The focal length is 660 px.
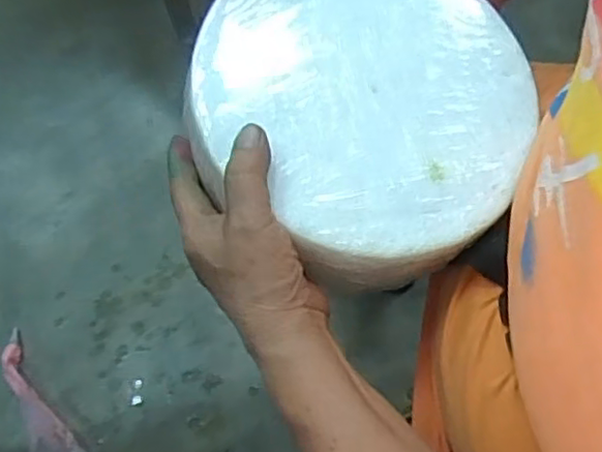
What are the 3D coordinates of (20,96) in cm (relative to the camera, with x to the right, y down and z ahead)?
(-47.7, -22.1, 113.4)

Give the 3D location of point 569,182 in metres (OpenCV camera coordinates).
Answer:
(0.095, -0.015, 0.230)

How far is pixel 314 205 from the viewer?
0.334 m

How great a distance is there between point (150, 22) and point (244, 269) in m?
1.022

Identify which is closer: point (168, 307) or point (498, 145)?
point (498, 145)

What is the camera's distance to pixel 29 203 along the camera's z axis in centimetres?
105.5

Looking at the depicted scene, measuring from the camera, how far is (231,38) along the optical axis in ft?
1.181

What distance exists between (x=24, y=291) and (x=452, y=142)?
818 mm

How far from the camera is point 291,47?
36.5 cm

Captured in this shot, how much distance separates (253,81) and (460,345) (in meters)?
0.182

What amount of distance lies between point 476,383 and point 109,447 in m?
0.702

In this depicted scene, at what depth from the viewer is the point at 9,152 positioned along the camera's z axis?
42.97 inches

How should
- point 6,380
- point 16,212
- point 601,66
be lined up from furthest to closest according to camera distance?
point 16,212
point 6,380
point 601,66

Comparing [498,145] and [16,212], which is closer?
[498,145]

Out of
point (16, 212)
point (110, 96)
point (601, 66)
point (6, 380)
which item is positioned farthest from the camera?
point (110, 96)

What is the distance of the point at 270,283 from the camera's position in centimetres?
31.6

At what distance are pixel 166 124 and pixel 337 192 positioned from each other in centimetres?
85.5

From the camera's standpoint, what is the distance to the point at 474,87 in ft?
1.227

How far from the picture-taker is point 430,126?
1.186 feet

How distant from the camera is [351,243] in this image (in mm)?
334

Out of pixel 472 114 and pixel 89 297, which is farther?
pixel 89 297

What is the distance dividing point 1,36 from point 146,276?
540 millimetres

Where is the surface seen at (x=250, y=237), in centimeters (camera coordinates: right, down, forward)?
(-2.4, 0.5, 31.5)
